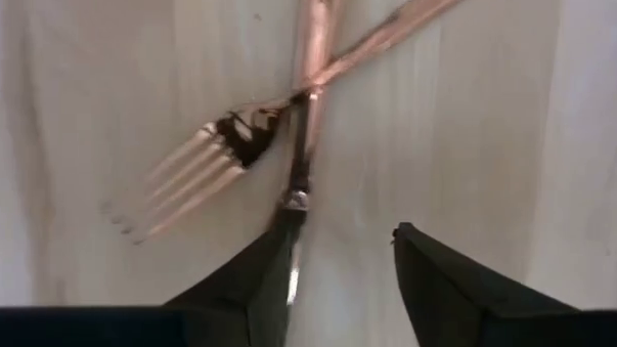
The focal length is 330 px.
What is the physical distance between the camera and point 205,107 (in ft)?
0.39

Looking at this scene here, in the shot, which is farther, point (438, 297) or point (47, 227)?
point (47, 227)

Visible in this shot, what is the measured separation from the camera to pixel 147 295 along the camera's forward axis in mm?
127

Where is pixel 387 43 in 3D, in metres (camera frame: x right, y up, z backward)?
(0.029, 0.048, -0.122)

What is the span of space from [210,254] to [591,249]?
0.17 meters

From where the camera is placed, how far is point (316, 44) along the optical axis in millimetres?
117

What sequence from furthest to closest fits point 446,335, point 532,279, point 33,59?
point 532,279, point 33,59, point 446,335

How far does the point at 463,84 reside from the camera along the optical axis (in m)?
0.13

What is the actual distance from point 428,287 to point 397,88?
0.245ft

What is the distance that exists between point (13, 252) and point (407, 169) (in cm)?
15.0

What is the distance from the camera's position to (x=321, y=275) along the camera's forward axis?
13.3 centimetres

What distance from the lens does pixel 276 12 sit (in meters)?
0.12

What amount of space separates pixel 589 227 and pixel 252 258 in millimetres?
151

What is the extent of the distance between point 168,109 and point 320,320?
0.10m

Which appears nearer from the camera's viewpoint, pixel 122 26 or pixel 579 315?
pixel 579 315

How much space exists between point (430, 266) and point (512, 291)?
1.8 centimetres

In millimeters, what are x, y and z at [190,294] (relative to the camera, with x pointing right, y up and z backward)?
(-22, -22, -61)

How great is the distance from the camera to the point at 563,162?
0.446ft

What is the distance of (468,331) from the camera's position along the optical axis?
6.4 cm

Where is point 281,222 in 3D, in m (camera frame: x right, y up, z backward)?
(-0.010, -0.019, -0.126)

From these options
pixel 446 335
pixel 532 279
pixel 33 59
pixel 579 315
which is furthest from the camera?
pixel 532 279

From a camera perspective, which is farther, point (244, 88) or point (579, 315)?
point (244, 88)

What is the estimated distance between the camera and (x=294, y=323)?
0.14 m
